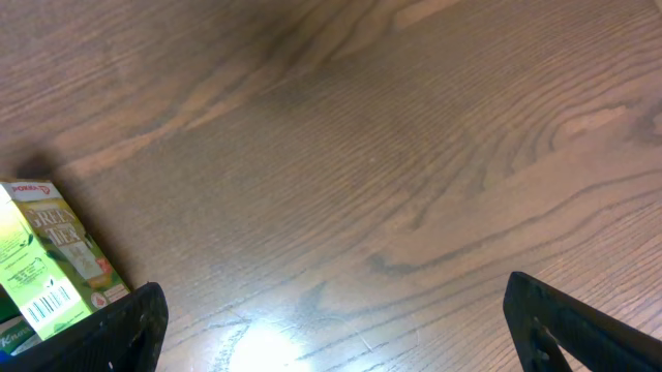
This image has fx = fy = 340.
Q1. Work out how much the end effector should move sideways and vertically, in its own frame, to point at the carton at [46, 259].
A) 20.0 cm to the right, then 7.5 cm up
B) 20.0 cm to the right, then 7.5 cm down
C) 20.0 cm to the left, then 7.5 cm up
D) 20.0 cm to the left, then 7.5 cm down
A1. D

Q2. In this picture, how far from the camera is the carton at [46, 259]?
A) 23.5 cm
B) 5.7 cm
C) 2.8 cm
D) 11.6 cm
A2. A

